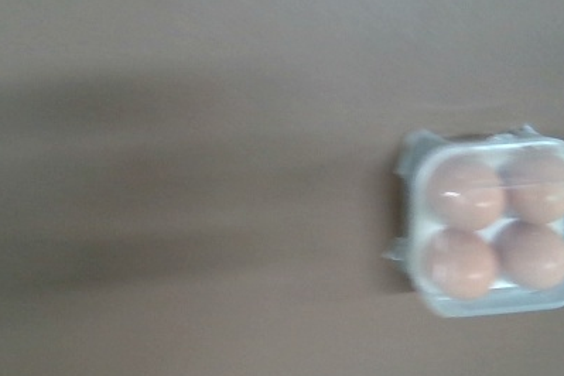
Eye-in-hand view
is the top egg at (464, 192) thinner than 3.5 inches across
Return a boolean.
true
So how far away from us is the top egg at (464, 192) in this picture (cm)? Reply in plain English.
The depth of the top egg at (464, 192) is 30.0 centimeters.
